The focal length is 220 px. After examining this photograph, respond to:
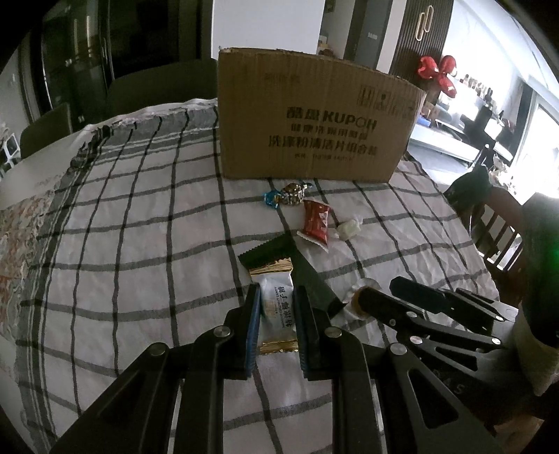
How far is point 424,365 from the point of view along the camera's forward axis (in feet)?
0.17

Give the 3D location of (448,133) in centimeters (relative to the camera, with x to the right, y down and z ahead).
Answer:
(212.5, -129.2, 179.3)

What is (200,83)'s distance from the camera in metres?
0.43

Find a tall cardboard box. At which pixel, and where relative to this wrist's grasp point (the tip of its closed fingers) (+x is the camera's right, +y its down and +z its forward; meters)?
[314, 119], offset (0.038, -0.154, 0.061)

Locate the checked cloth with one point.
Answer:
(140, 244)

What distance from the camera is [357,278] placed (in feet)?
0.62

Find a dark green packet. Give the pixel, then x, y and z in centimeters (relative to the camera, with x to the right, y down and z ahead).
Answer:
(300, 269), at (2.0, 2.7, 18.1)

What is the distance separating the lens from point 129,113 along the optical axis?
0.40m

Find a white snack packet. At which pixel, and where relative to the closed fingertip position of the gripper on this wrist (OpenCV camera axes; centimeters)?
[278,311], offset (0.1, 0.5, -1.9)

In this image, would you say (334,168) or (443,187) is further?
(443,187)

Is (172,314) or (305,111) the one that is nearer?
(172,314)

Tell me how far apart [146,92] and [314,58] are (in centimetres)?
53.8

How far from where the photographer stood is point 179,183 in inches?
9.51

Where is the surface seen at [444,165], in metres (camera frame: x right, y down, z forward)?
(2.160, -0.928, 2.036)

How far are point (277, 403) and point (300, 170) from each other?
0.779 ft

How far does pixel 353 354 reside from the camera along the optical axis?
0.06m

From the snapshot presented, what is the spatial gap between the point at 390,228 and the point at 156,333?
265mm

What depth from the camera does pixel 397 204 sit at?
260mm

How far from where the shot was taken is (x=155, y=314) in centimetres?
15.0

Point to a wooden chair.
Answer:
[496,224]

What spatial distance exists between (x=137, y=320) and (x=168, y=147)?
26.5 centimetres

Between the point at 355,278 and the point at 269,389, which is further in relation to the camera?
the point at 355,278
